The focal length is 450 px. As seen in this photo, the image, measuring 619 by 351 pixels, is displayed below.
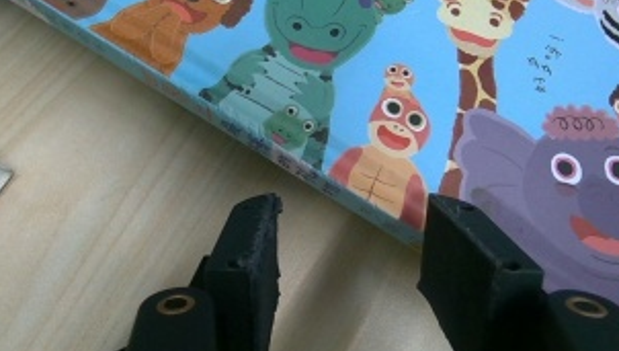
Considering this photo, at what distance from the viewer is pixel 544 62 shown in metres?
0.129

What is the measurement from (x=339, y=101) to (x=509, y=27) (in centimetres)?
5.8

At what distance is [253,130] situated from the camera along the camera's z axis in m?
0.113

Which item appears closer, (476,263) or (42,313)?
(476,263)

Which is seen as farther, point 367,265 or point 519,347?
point 367,265

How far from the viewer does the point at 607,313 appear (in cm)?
6.3

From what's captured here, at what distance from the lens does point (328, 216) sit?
14.4 cm

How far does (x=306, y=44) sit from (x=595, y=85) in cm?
8.4

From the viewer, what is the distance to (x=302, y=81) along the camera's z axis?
0.389 ft

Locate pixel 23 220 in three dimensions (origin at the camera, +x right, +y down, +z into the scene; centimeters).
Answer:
(-8.6, 1.4, 13.4)

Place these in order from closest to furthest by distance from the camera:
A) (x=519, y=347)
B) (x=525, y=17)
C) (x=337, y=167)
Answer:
(x=519, y=347)
(x=337, y=167)
(x=525, y=17)

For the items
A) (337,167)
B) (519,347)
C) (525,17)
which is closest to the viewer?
(519,347)

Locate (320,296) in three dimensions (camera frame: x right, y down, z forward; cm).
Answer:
(0.4, 3.7, 13.6)

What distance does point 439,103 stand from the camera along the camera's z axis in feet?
0.395

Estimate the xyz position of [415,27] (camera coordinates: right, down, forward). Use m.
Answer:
(0.030, -0.042, 0.128)

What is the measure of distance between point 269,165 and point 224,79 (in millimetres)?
39

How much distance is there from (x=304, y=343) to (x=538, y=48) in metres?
0.111

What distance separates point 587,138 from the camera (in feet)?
0.399

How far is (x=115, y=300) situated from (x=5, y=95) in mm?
77

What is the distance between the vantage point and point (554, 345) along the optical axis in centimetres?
6.1

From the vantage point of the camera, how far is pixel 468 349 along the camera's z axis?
0.076 metres

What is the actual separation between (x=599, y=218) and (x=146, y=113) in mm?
138

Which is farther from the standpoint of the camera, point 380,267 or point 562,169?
point 380,267
